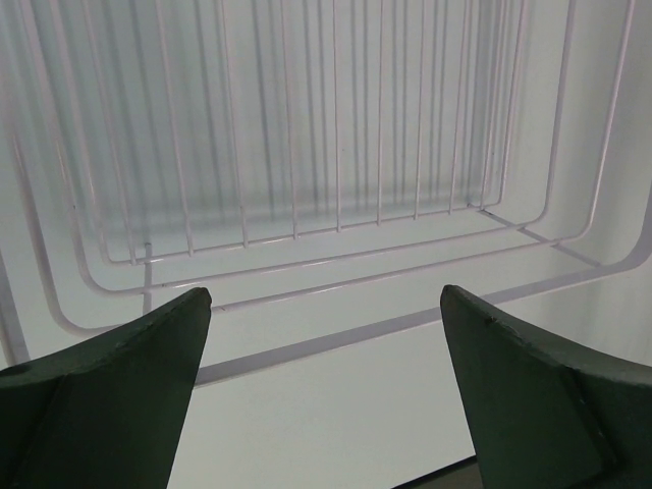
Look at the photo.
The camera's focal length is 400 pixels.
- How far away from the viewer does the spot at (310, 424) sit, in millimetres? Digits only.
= 309
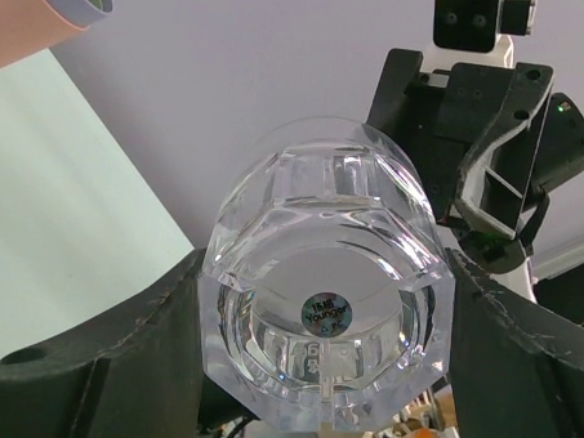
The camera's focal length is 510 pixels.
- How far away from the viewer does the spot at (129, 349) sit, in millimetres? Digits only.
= 86
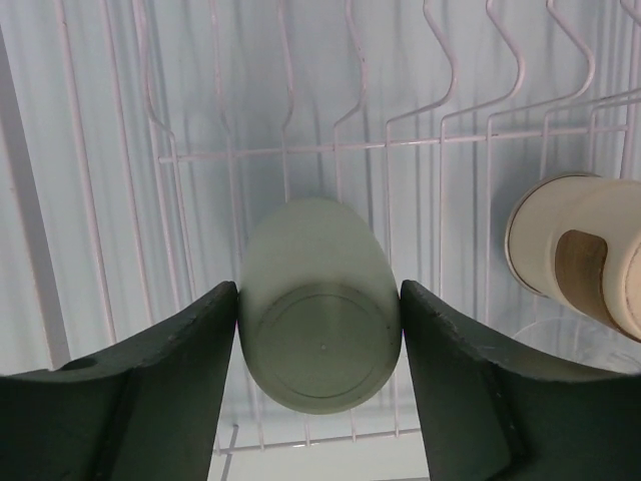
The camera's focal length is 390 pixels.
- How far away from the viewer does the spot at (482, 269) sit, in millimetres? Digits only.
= 260
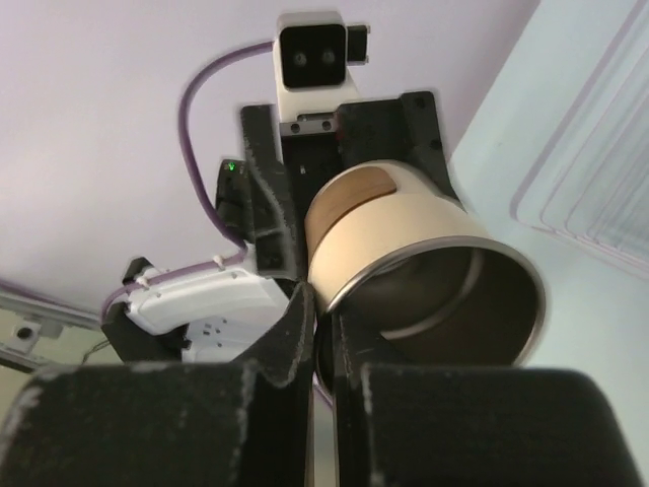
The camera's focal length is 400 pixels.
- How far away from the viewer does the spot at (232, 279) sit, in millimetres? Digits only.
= 393
